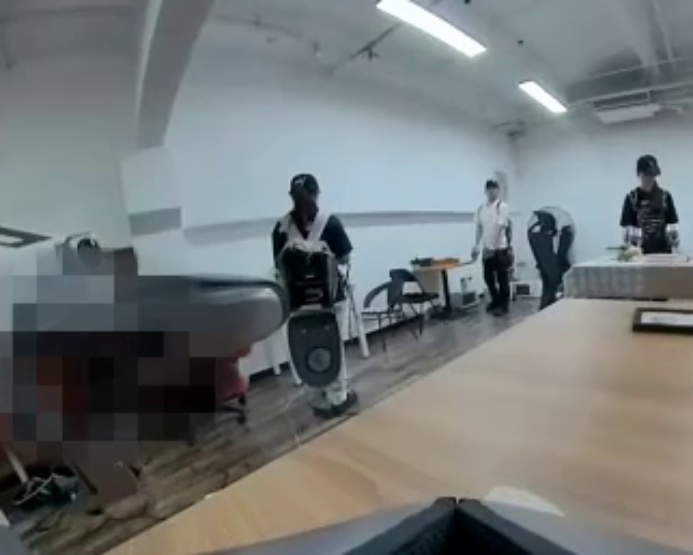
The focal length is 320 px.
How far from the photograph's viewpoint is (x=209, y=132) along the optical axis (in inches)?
131.56

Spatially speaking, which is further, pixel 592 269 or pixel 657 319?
pixel 592 269

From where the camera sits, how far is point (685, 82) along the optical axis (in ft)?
9.391

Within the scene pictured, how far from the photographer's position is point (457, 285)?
5347 mm

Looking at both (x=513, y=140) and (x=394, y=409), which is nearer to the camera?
(x=394, y=409)

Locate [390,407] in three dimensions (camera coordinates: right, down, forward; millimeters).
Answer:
(55, 181, 431)

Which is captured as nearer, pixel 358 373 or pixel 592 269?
pixel 592 269

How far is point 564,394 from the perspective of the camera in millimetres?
331

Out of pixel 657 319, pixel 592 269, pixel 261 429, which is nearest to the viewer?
pixel 657 319

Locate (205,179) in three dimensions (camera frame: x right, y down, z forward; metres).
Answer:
(-1.390, -0.965, 3.320)

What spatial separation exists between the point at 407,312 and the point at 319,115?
9.457 feet

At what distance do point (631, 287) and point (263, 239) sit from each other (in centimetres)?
339.8

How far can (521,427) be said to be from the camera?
0.296 metres

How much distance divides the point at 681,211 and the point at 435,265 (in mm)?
4330

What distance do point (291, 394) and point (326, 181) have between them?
2484 millimetres

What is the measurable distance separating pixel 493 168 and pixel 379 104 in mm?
2840

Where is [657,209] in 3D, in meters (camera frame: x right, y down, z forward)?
(2.426, -0.717, 1.898)

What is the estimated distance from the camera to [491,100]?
16.876 ft

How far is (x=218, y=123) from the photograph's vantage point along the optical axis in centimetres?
339.2

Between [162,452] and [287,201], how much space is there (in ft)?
8.867

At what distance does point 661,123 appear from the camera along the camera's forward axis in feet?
12.328

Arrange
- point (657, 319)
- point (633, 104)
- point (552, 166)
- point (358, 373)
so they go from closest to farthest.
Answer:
point (657, 319) → point (358, 373) → point (633, 104) → point (552, 166)

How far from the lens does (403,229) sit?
4795 mm
